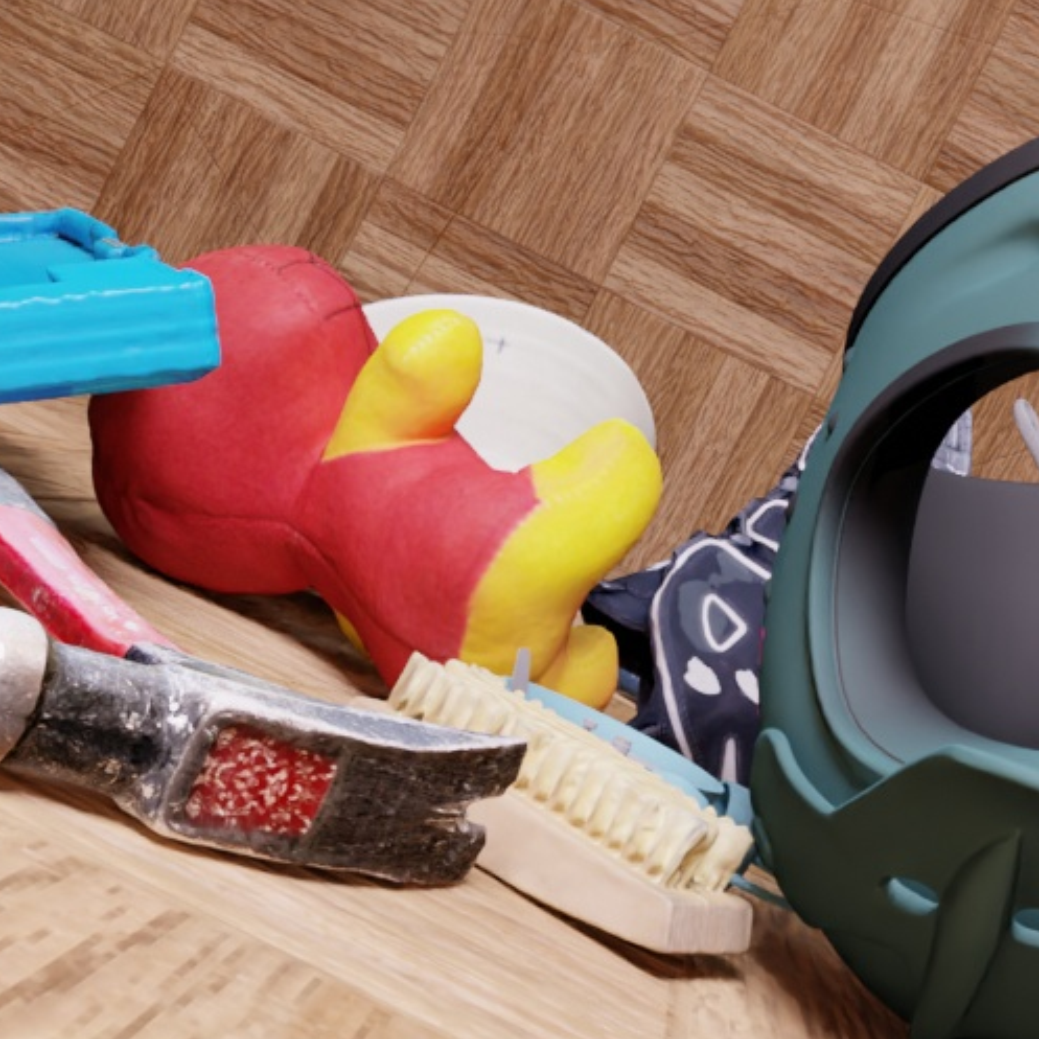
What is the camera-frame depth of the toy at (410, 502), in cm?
64.6
